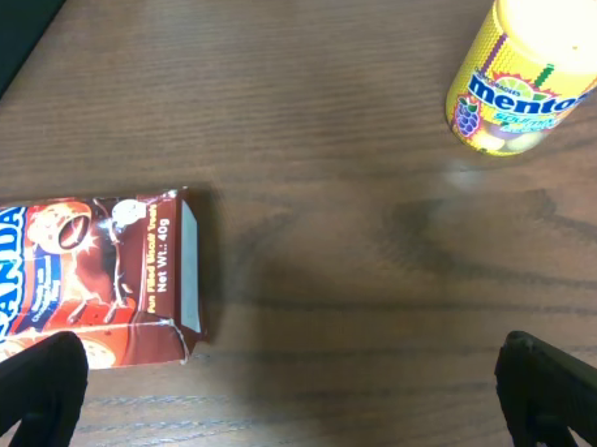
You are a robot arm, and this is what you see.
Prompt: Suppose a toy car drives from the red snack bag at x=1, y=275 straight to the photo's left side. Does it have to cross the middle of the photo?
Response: no

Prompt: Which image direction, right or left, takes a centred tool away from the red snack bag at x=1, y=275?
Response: right

